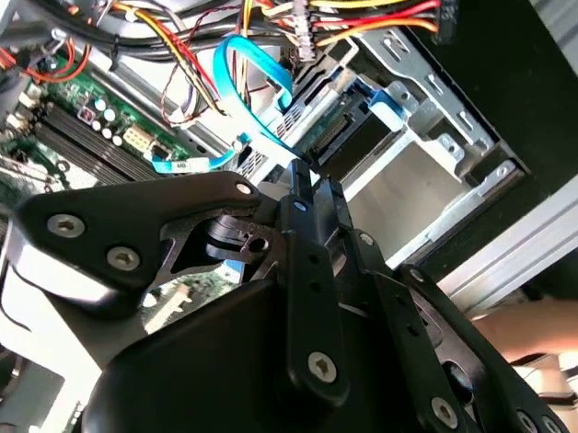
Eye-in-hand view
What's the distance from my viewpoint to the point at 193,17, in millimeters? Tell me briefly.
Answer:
Depth: 268 millimeters.
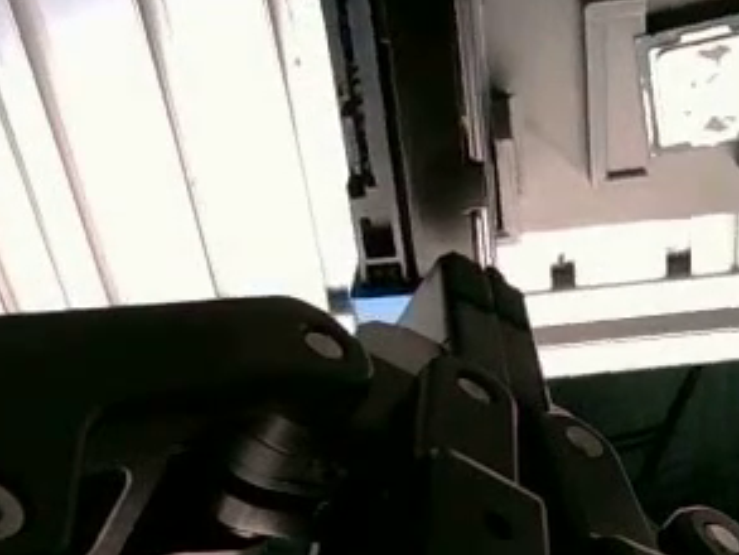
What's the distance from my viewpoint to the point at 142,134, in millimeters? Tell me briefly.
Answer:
Depth: 340 millimeters.
